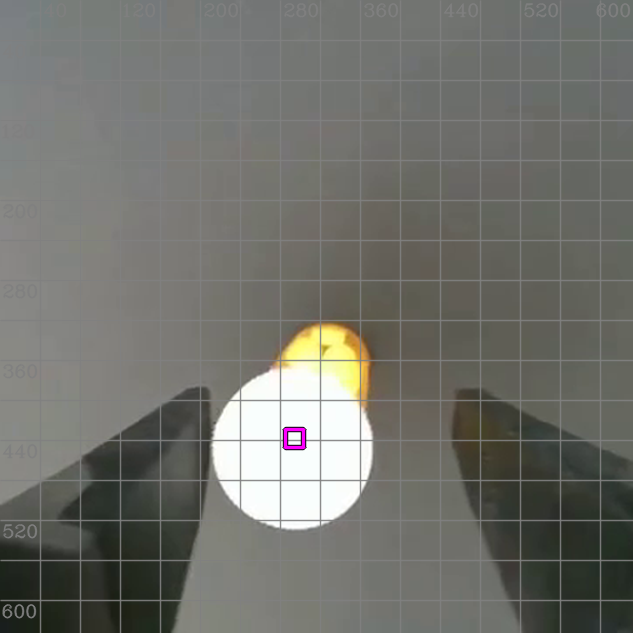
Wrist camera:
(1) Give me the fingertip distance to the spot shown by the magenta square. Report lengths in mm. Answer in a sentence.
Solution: The spot shown by the magenta square is 15 millimeters away.
